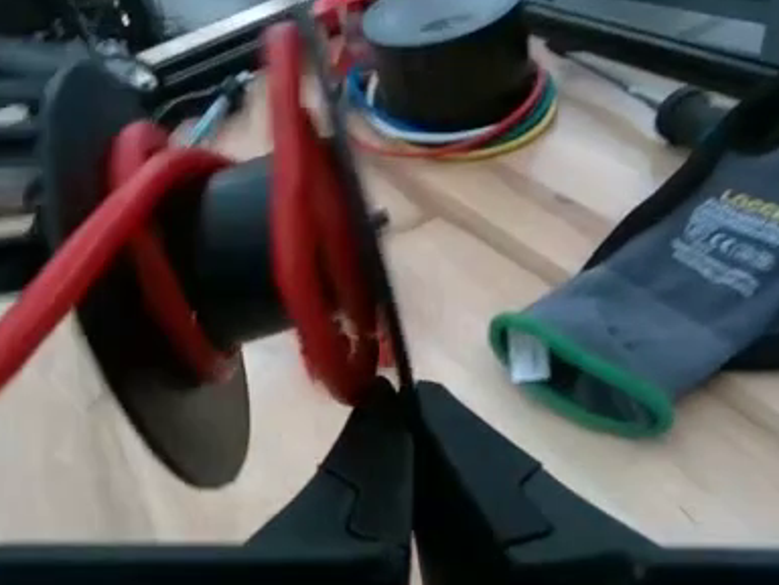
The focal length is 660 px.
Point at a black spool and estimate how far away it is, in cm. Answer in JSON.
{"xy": [443, 25], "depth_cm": 41.4}
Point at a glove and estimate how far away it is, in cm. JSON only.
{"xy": [700, 291], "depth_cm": 27.9}
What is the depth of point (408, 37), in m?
0.413
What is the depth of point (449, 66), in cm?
40.5
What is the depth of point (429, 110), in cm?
43.1
